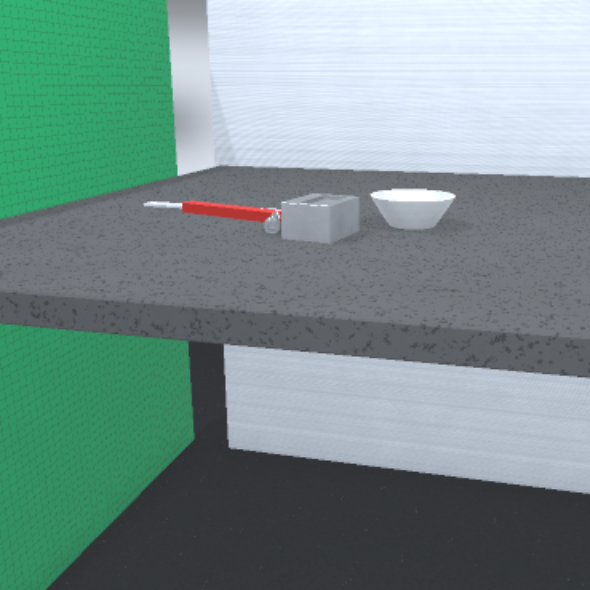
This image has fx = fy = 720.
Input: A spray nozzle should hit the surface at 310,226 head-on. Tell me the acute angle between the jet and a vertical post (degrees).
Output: roughly 90°
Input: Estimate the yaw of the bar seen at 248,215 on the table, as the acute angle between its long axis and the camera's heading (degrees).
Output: roughly 54°
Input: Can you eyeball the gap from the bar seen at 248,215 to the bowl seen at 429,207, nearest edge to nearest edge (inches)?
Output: roughly 4.2 inches
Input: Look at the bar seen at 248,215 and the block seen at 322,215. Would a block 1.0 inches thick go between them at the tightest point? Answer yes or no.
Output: yes
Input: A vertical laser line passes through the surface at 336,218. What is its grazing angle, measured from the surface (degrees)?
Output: roughly 0°
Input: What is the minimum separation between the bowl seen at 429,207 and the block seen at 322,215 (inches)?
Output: roughly 0.9 inches
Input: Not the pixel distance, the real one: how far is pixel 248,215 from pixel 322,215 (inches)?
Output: roughly 6.3 inches
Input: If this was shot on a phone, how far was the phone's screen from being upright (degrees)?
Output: roughly 16°
